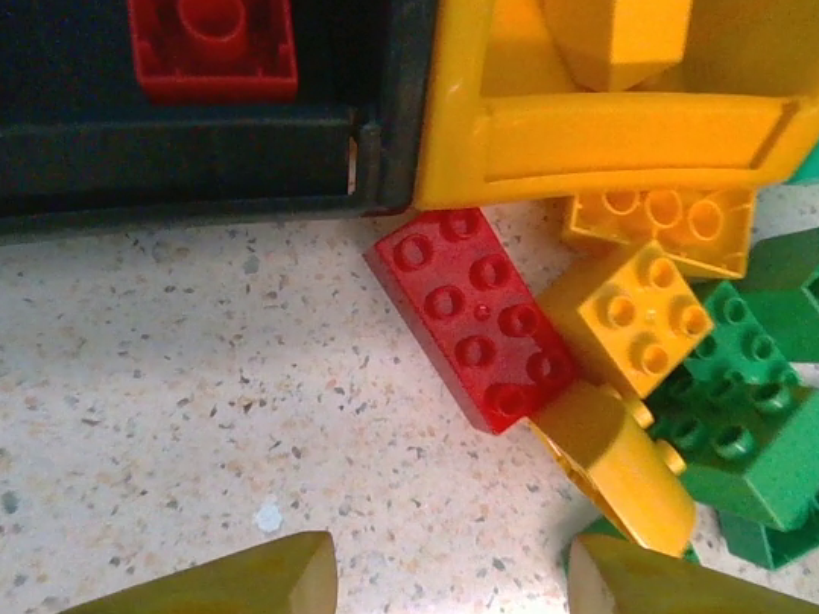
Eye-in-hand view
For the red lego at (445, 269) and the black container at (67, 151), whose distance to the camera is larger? The red lego.
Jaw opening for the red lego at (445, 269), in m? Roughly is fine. 0.03 m.
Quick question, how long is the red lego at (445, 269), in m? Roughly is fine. 0.06 m.
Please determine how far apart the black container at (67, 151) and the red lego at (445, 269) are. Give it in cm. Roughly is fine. 9 cm.
